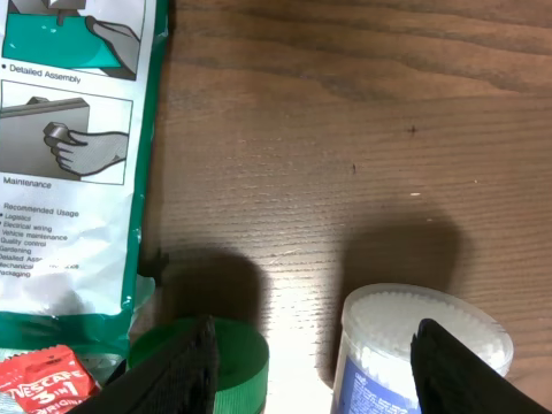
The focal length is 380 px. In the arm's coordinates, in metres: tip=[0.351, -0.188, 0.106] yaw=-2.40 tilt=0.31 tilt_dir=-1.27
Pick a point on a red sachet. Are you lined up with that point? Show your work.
Red sachet: at (44, 377)
Spot straight below the gripper: (289, 232)
Error right in the picture ≈ -0.110 m
Error up in the picture ≈ -0.052 m
Picture right, in the arm's axes = (cos(yaw), sin(yaw)) = (cos(-2.40), sin(-2.40)) = (-0.737, -0.675)
Picture up, in the arm's axes = (-sin(yaw), cos(yaw)) = (0.675, -0.737)
Move = error right * picture right + error up * picture up = -0.110 * (-0.737, -0.675) + (-0.052) * (0.675, -0.737) = (0.046, 0.113) m
New position = tip + move = (0.351, -0.188) + (0.046, 0.113) = (0.397, -0.075) m
Length of the move = sqrt(0.046^2 + 0.113^2) = 0.122 m
Lined up (within 0.02 m)? 0.122 >= 0.02, so no
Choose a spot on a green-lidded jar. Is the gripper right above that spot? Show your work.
Green-lidded jar: at (240, 340)
Spot straight below the gripper: (289, 232)
Error right in the picture ≈ -0.026 m
Error up in the picture ≈ -0.049 m
Picture right, in the arm's axes = (cos(yaw), sin(yaw)) = (cos(-2.40), sin(-2.40)) = (-0.737, -0.675)
Picture up, in the arm's axes = (-sin(yaw), cos(yaw)) = (0.675, -0.737)
Move = error right * picture right + error up * picture up = -0.026 * (-0.737, -0.675) + (-0.049) * (0.675, -0.737) = (-0.014, 0.054) m
New position = tip + move = (0.351, -0.188) + (-0.014, 0.054) = (0.337, -0.134) m
Length of the move = sqrt((-0.014)^2 + 0.054^2) = 0.056 m
Lined up (within 0.02 m)? 0.056 >= 0.02, so no
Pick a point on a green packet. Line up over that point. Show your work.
Green packet: at (56, 59)
Spot straight below the gripper: (289, 232)
Error right in the picture ≈ -0.101 m
Error up in the picture ≈ 0.084 m
Picture right, in the arm's axes = (cos(yaw), sin(yaw)) = (cos(-2.40), sin(-2.40)) = (-0.737, -0.675)
Picture up, in the arm's axes = (-sin(yaw), cos(yaw)) = (0.675, -0.737)
Move = error right * picture right + error up * picture up = -0.101 * (-0.737, -0.675) + 0.084 * (0.675, -0.737) = (0.131, 0.006) m
New position = tip + move = (0.351, -0.188) + (0.131, 0.006) = (0.482, -0.182) m
Length of the move = sqrt(0.131^2 + 0.006^2) = 0.131 m
Lined up before moving (within 0.02 m)? 0.131 >= 0.02, so no
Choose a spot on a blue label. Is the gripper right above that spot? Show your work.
Blue label: at (366, 396)
Spot straight below the gripper: (289, 232)
Error right in the picture ≈ 0.029 m
Error up in the picture ≈ -0.058 m
Picture right, in the arm's axes = (cos(yaw), sin(yaw)) = (cos(-2.40), sin(-2.40)) = (-0.737, -0.675)
Picture up, in the arm's axes = (-sin(yaw), cos(yaw)) = (0.675, -0.737)
Move = error right * picture right + error up * picture up = 0.029 * (-0.737, -0.675) + (-0.058) * (0.675, -0.737) = (-0.061, 0.023) m
New position = tip + move = (0.351, -0.188) + (-0.061, 0.023) = (0.290, -0.165) m
Length of the move = sqrt((-0.061)^2 + 0.023^2) = 0.065 m
Lined up (within 0.02 m)? 0.065 >= 0.02, so no
